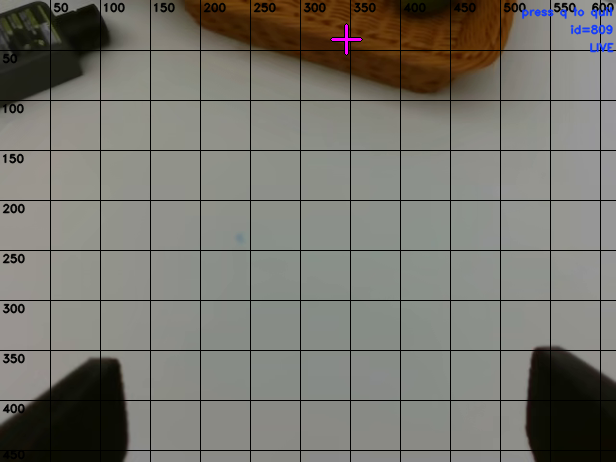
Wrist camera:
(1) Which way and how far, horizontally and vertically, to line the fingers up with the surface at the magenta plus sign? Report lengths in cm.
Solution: Right 2.6 centimetres, up 4.3 centimetres.
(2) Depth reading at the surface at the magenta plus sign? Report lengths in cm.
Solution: 44.2 centimetres.
